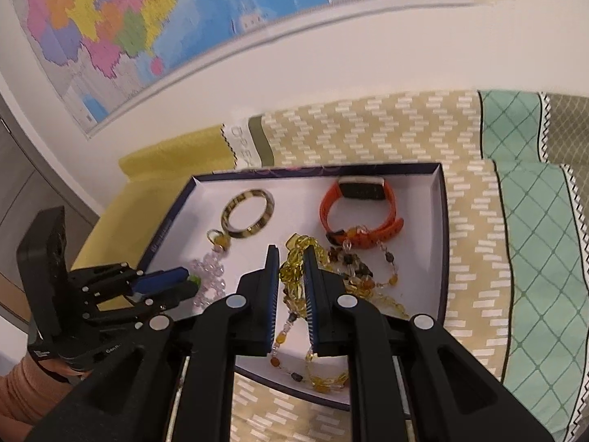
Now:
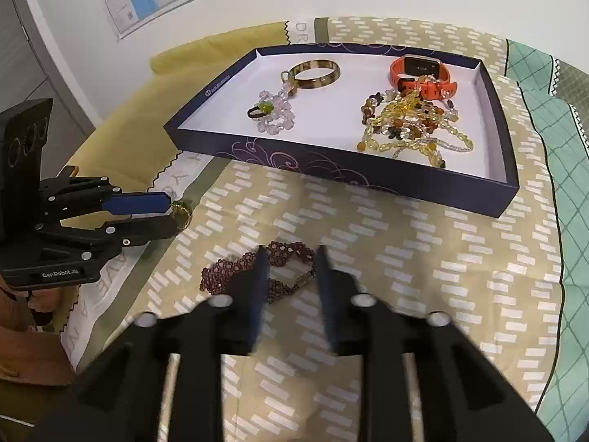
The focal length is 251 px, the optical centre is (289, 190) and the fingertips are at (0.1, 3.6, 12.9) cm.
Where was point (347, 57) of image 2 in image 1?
[280, 183]
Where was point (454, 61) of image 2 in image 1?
[405, 169]
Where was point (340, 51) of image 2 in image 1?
[271, 177]
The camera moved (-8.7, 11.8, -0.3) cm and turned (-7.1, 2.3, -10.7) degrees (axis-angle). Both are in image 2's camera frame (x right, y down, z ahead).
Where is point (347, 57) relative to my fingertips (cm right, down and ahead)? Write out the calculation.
Match in image 1: (280, 183)
Lens distortion: too large to triangulate
Depth ≈ 26.6 cm
Right of the camera ≈ 7.0 cm
Down from the camera ≈ -16.0 cm
From the fingertips = (right, down, depth) - fingertips = (7.0, -16.0, 26.6) - (0.1, 3.6, 12.9) = (6.9, -19.6, 13.7) cm
Would closing now pinch that exact spot? no
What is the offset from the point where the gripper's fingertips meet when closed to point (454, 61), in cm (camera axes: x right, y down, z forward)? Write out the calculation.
Match in image 1: (405, 169)
Lens distortion: too large to triangulate
Depth ≈ 20.3 cm
Right of the camera ≈ 18.1 cm
Down from the camera ≈ -14.1 cm
From the fingertips = (right, down, depth) - fingertips = (18.1, -14.1, 20.3) - (0.1, 3.6, 12.9) = (18.0, -17.7, 7.4) cm
Would closing now pinch that exact spot? no
